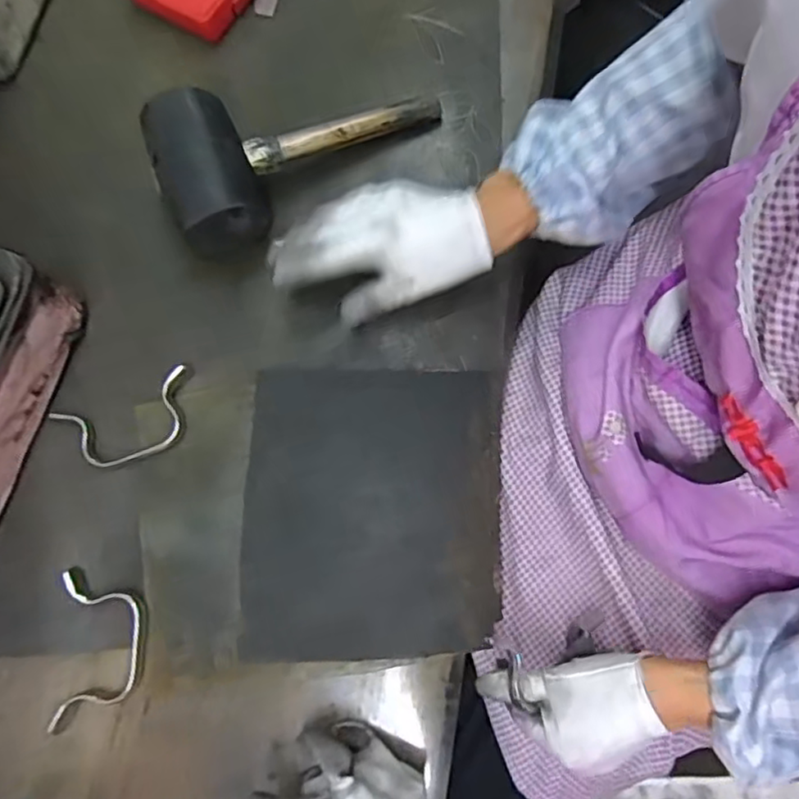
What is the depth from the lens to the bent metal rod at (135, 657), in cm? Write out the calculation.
Edge pixels: (73, 567), (57, 734)
Physical size across the line of sight ≈ 11.6 cm
Size in the image = √((73 - 57)² + (734 - 567)²) = 168 px
Focal length ≈ 630 px
Depth = focal length · physical size / size in the image = 630 · 11.6 / 168 = 43.5 cm
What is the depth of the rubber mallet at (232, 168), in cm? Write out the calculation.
Edge pixels: (147, 101), (442, 116)
Physical size across the line of sight ≈ 24.0 cm
Size in the image = √((442 - 147)² + (116 - 101)²) = 295 px
Depth = focal length · physical size / size in the image = 630 · 24.0 / 295 = 51.3 cm
